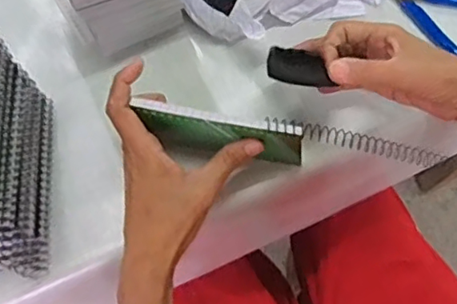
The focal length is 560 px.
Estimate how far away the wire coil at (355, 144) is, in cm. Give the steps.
Edges: (268, 122), (440, 161)
Actual size ≈ 13.8 cm
Size in pixels = √((440 − 268)² + (161 − 122)²) = 176 px
Depth = focal length × actual size / size in pixels = 560 × 13.8 / 176 = 43.9 cm
